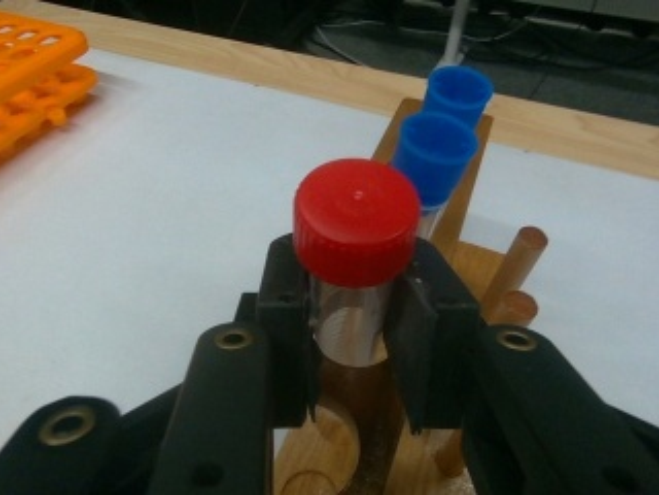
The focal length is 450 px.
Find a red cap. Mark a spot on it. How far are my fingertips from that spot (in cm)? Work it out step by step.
Where the fingertips would meet: at (339, 273), depth ~ 11.2 cm
Red cap: at (357, 203), depth ~ 7.8 cm
Ahead = object depth - fingertip depth = 7.8 - 11.2 = -3.4 cm
Right of the fingertips ~ 0.0 cm
Down from the fingertips ~ -1.4 cm
Distance = sqrt(ahead**2 + right**2 + down**2) = sqrt((-3.4)**2 + 0.0**2 + (-1.4)**2) = 3.7 cm
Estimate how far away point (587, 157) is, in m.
0.31
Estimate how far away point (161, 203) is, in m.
0.26
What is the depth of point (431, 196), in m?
0.08
